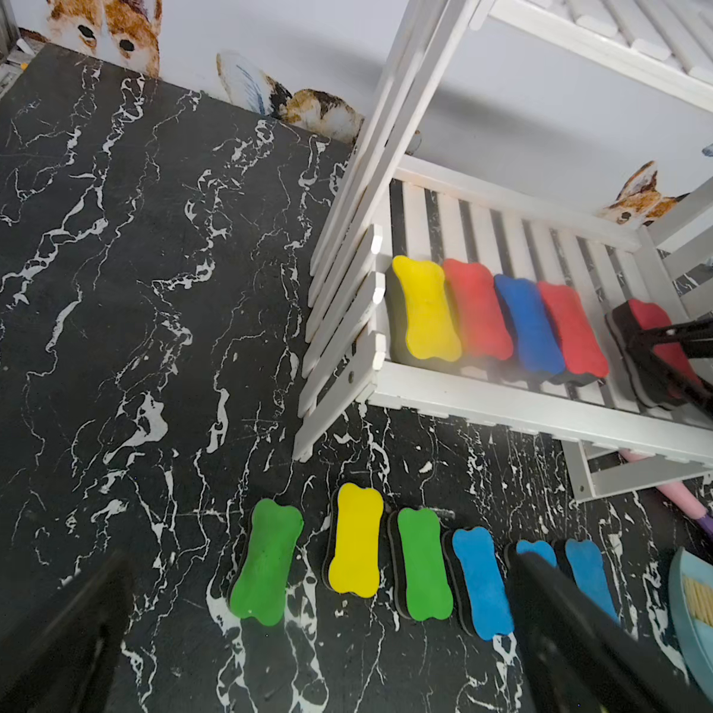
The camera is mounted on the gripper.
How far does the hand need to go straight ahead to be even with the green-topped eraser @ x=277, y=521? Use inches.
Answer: 5.7 inches
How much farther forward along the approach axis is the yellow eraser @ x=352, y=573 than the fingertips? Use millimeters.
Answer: 128 millimeters
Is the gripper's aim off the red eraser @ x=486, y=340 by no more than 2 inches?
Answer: No
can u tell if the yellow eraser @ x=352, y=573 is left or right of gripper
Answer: Right
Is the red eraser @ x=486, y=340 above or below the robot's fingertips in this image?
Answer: Above
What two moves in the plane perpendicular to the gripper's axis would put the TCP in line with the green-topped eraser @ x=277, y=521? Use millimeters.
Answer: Left: 33 millimeters, down: 149 millimeters
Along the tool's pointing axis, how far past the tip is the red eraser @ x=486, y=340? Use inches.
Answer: 6.2 inches
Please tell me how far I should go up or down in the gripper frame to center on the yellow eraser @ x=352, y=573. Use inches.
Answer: Down: 7.1 inches
